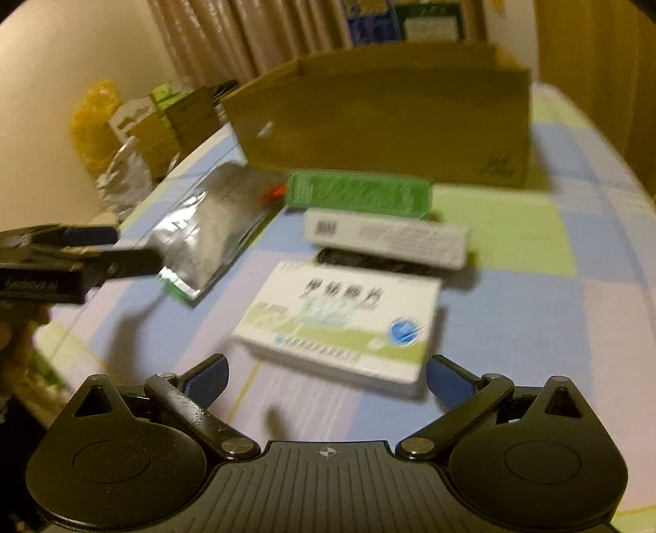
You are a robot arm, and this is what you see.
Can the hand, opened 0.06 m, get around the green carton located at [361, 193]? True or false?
true
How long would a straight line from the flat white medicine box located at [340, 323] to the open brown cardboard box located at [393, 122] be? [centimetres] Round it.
21
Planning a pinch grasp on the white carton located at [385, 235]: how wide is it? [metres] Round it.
0.03
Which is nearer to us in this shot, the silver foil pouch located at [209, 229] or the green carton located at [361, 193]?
green carton
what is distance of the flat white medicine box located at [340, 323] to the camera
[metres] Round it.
0.17
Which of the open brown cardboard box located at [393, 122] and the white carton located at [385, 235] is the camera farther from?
open brown cardboard box
